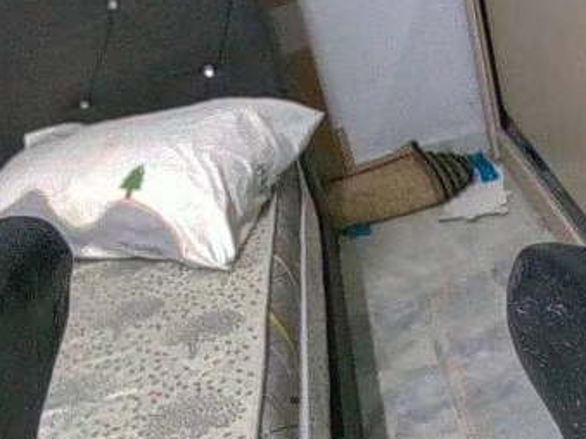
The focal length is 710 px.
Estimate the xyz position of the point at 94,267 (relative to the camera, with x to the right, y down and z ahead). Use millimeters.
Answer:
(-315, 75, 1097)

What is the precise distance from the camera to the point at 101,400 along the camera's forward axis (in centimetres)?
78.1

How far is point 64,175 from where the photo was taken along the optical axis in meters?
1.096

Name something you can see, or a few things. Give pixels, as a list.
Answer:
- black headboard (6, 61)

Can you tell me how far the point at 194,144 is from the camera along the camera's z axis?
40.28 inches

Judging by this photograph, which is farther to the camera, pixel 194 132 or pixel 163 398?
pixel 194 132

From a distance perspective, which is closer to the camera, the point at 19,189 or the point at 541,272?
the point at 541,272

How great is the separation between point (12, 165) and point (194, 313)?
0.544 m

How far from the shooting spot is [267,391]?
72.1 centimetres

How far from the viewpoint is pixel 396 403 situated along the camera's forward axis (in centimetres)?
121.4

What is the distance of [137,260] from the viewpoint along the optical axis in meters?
1.064

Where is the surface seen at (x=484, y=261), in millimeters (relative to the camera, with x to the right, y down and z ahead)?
(390, 87, 1476)

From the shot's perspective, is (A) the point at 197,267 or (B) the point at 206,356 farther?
(A) the point at 197,267

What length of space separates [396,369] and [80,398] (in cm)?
65.3

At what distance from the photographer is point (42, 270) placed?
0.297 feet

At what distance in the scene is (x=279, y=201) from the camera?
108.7cm

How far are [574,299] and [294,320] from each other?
0.777m

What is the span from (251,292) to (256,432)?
0.242 metres
